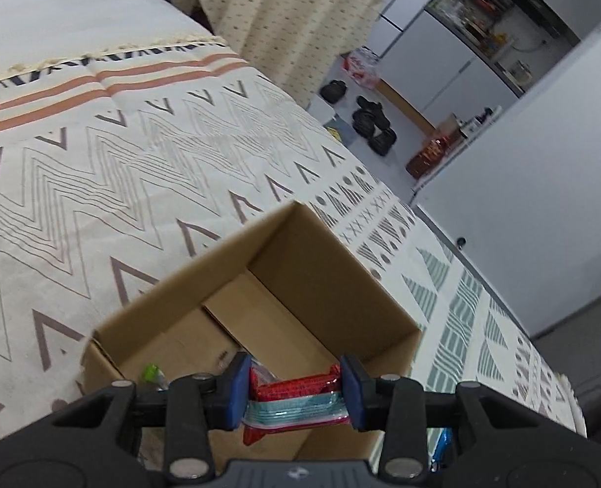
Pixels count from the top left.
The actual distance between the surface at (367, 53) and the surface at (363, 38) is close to 1.677 m.
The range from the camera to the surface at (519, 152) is 1.237 m.
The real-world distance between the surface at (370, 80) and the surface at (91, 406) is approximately 2.522 m.
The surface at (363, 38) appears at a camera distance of 0.845 m.
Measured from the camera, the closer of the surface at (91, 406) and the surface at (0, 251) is the surface at (91, 406).
